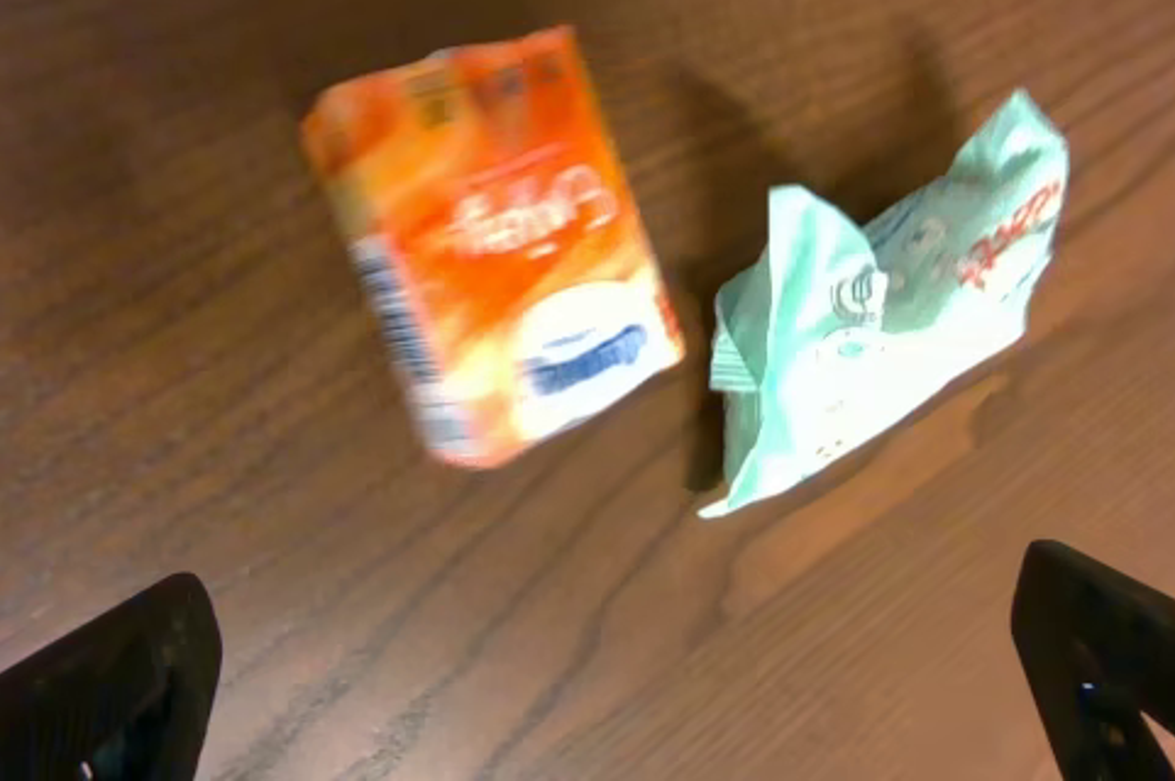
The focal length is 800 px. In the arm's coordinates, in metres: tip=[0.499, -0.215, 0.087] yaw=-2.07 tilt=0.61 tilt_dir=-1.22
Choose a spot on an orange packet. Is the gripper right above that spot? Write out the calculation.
Orange packet: pixel (462, 157)
Spot straight below the gripper: (420, 495)
Gap right in the image ≈ 0.000 m
Gap up in the image ≈ 0.069 m
Image right, in the arm's axes = (cos(yaw), sin(yaw)) = (cos(-2.07), sin(-2.07)) = (-0.479, -0.878)
Image up, in the arm's axes = (-sin(yaw), cos(yaw)) = (0.878, -0.479)
Move = gap right · image right + gap up · image up = 0.000 · (-0.479, -0.878) + 0.069 · (0.878, -0.479) = (0.061, -0.033) m
Goal = tip + move = (0.499, -0.215) + (0.061, -0.033) = (0.560, -0.248) m
Length of the move = √(0.061² + (-0.033)²) = 0.069 m
Lined up (within 0.02 m)? 0.069 ≥ 0.02, so no
